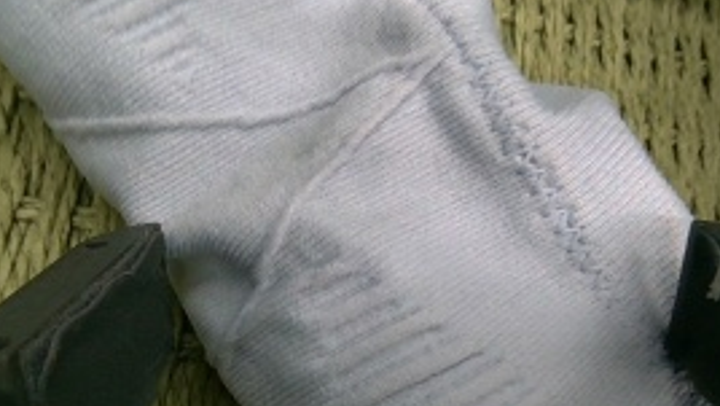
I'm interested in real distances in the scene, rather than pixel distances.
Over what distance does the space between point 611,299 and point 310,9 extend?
0.234 ft

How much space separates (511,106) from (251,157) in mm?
44

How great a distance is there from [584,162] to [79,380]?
8.3cm

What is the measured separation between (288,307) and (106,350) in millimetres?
27

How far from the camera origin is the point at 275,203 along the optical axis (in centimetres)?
9.3

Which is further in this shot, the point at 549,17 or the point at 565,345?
the point at 549,17

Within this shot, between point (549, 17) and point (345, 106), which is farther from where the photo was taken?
point (549, 17)

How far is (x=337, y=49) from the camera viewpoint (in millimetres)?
103

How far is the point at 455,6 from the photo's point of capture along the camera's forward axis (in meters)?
0.103

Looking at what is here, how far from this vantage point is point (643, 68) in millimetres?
171

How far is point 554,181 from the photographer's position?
9.6 cm

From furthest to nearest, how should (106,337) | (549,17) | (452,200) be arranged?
(549,17)
(452,200)
(106,337)

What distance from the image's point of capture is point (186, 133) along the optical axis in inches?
3.88

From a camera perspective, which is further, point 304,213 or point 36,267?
point 36,267

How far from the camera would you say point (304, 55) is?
103mm

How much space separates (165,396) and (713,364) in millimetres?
97

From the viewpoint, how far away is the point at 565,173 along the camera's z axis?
0.318 ft

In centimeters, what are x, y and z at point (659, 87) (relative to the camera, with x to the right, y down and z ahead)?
(8.8, -3.4, 17.0)

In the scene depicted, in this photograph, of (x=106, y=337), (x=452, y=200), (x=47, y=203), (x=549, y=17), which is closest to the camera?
(x=106, y=337)

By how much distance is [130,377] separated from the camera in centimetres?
8.1

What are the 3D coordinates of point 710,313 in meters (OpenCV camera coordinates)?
(0.052, 0.016, 0.084)

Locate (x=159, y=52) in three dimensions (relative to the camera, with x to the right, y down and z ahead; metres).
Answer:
(-0.033, -0.025, 0.100)
